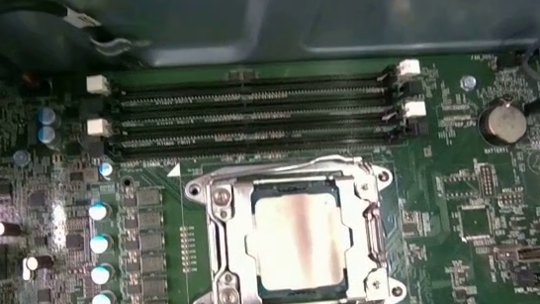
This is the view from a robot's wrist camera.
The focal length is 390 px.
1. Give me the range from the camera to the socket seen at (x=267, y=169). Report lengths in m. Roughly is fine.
0.19 m.
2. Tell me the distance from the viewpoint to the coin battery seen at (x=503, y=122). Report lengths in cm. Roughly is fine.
20 cm.
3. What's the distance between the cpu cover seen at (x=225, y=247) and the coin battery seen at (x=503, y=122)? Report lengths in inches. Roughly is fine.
6 in.
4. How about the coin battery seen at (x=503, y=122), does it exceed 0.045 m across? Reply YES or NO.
NO.
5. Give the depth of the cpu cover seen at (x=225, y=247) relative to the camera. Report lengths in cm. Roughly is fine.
18 cm.
